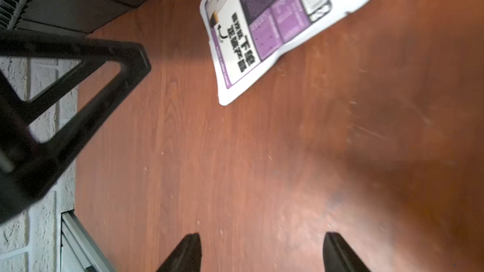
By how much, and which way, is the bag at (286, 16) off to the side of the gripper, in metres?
0.013 metres right.

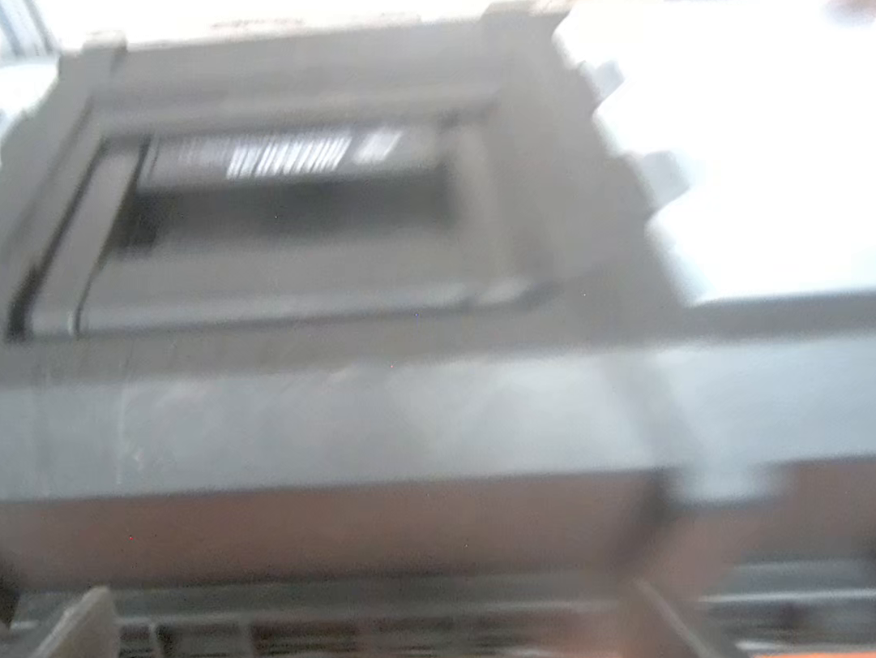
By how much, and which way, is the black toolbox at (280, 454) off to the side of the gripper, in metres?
0.020 metres left.

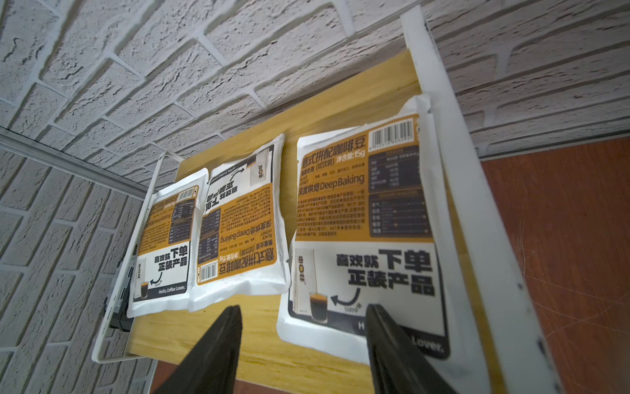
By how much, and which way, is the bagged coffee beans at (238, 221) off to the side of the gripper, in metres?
0.054 metres left.

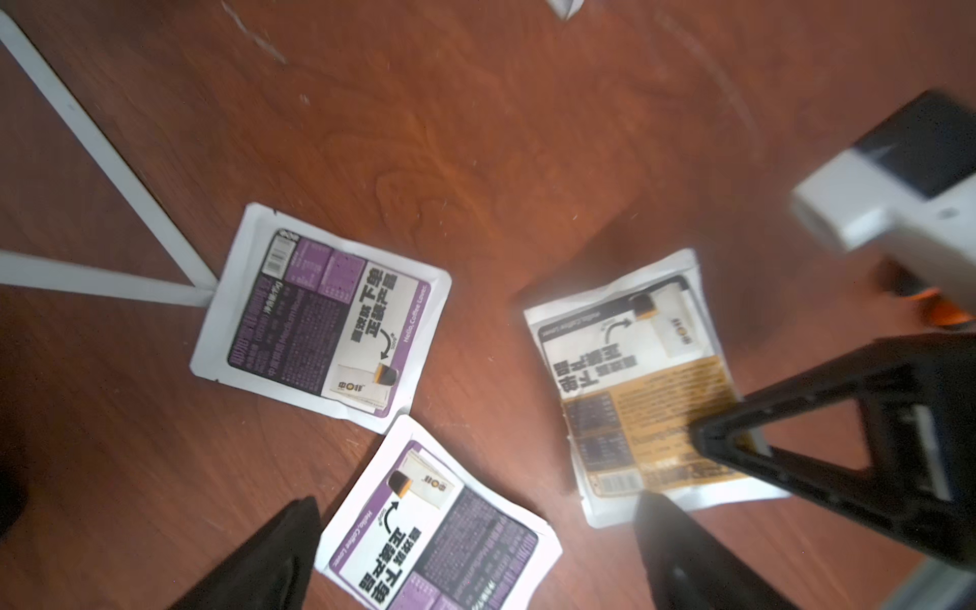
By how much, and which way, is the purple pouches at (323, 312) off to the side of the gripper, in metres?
0.093 metres left.

